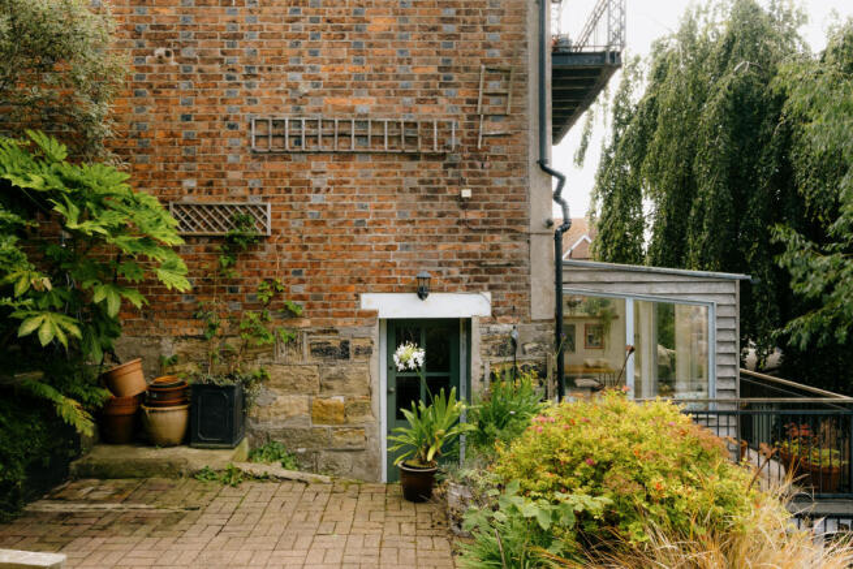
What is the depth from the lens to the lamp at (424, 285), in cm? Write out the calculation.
Edges: (423, 270), (423, 300)
Physical size across the line of sight ≈ 26.1 cm
Size in the image = 300 - 270 = 30 px
Focal length ≈ 590 px
Depth = focal length * physical size / size in the image = 590 * 26.1 / 30 = 513.3 cm
